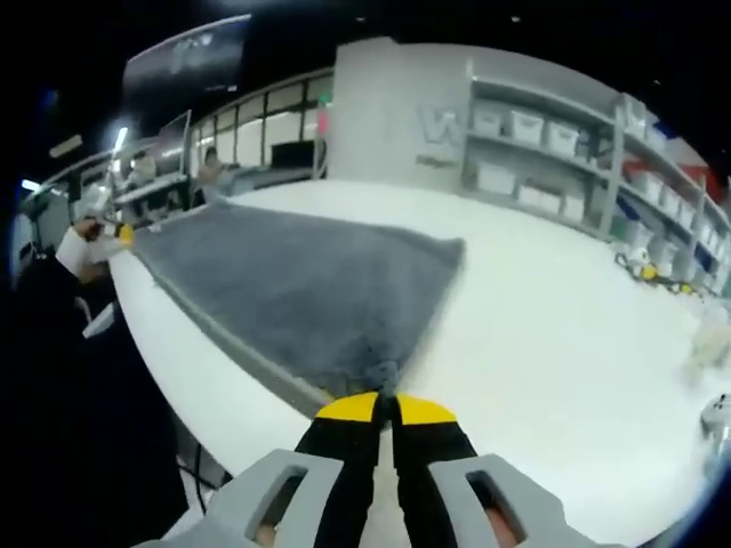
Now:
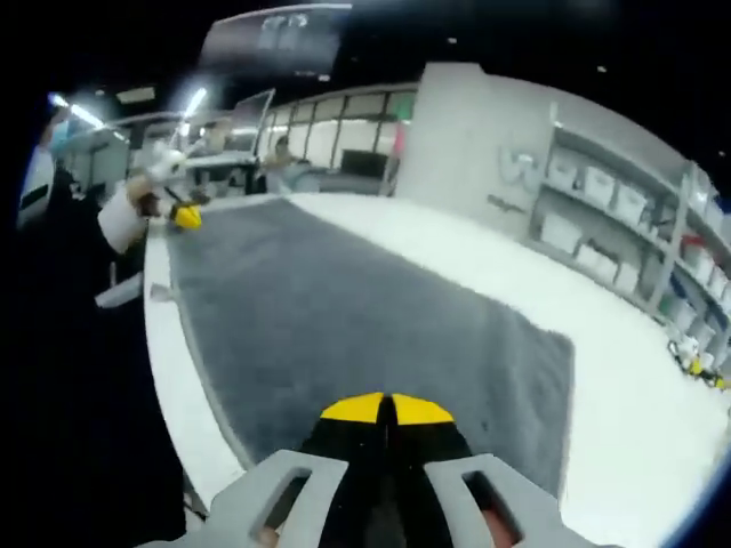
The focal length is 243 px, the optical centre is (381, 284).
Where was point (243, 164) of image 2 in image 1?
[177, 185]
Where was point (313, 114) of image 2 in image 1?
[236, 118]
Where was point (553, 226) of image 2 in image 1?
[488, 173]
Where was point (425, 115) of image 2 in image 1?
[344, 95]
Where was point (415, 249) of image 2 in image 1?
[329, 215]
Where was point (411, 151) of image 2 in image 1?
[337, 131]
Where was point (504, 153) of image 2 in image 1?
[426, 115]
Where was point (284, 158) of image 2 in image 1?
[216, 167]
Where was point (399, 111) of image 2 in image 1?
[319, 96]
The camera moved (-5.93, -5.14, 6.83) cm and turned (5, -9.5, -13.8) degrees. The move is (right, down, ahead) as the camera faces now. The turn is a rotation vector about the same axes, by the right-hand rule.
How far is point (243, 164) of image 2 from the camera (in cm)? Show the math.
Match in image 1: (177, 185)
Lens distortion: too large to triangulate
Depth ≈ 62.7 cm
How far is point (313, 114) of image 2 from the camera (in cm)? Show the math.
Match in image 1: (236, 118)
Lens distortion: too large to triangulate
Depth ≈ 426.5 cm
